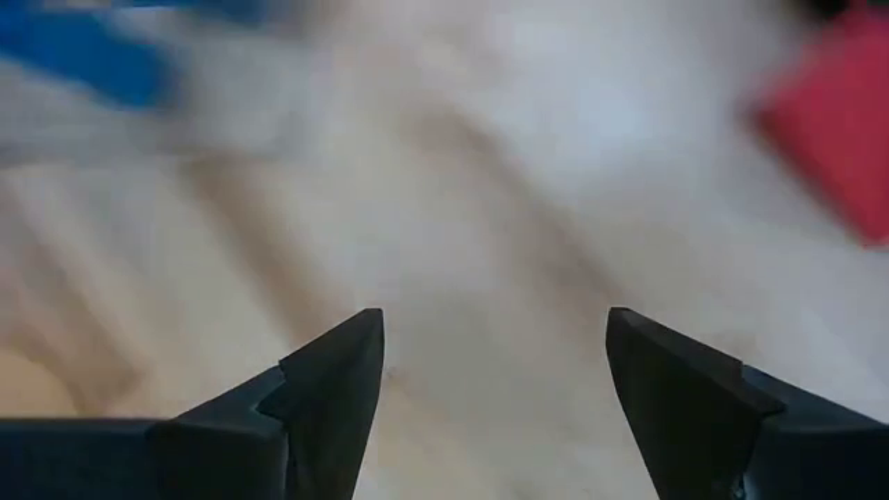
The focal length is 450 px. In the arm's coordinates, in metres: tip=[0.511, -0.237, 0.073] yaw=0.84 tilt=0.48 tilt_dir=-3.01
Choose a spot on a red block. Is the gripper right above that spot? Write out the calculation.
Red block: at (825, 113)
Spot straight below the gripper: (541, 292)
Error right in the image ≈ 0.079 m
Error up in the image ≈ 0.056 m
Image right, in the arm's axes = (cos(yaw), sin(yaw)) = (cos(0.84), sin(0.84)) = (0.667, 0.745)
Image up, in the arm's axes = (-sin(yaw), cos(yaw)) = (-0.745, 0.667)
Move = error right · image right + error up · image up = 0.079 · (0.667, 0.745) + 0.056 · (-0.745, 0.667) = (0.011, 0.096) m
New position = tip + move = (0.511, -0.237) + (0.011, 0.096) = (0.522, -0.141) m
Length of the move = √(0.011² + 0.096²) = 0.097 m
Lined up (within 0.02 m)? 0.097 ≥ 0.02, so no
